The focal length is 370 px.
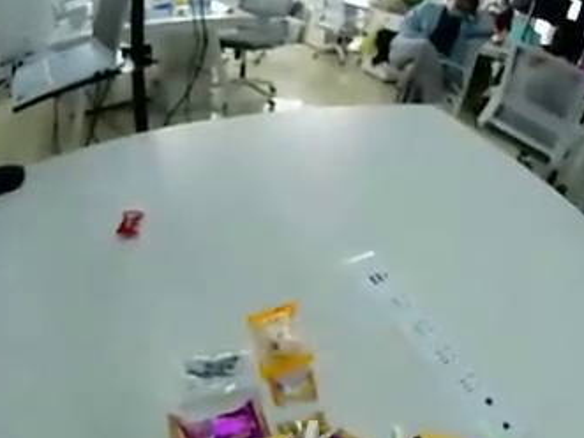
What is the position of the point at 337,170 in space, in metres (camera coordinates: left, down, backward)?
(-0.077, -0.084, -0.636)

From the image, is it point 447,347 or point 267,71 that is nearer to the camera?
point 447,347

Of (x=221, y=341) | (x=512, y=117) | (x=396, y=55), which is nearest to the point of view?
(x=221, y=341)

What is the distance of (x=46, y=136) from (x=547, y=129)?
10.068ft

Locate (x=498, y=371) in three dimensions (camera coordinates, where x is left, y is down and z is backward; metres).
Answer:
(-0.227, 0.169, -0.345)

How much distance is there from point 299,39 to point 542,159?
3.773 meters

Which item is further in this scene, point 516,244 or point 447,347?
point 516,244

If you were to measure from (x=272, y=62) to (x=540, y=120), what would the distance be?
2.871 meters

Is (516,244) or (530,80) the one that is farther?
(530,80)

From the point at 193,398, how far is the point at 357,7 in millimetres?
4420

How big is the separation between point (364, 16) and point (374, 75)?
2.732ft

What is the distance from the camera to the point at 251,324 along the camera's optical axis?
375 mm

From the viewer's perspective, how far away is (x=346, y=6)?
3814 millimetres

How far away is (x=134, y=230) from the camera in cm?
46.0

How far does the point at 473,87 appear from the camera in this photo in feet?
10.903

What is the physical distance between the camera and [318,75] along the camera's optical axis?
11.717ft

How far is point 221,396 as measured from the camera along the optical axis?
1.014 ft

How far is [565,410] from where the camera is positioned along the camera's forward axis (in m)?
0.300

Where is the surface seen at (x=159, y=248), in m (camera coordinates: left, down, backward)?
(0.167, 0.033, -0.449)

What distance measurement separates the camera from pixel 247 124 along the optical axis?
29.27 inches

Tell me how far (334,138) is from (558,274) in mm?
489

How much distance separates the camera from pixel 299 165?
634mm

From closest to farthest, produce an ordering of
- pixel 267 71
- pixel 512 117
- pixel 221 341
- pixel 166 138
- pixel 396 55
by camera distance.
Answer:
pixel 221 341 → pixel 166 138 → pixel 512 117 → pixel 396 55 → pixel 267 71
